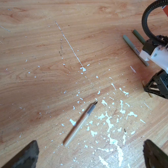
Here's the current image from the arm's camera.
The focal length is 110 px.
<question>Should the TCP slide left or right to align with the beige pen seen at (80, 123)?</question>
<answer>left</answer>
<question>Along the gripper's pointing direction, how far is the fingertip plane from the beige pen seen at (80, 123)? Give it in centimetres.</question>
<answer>13.0</answer>
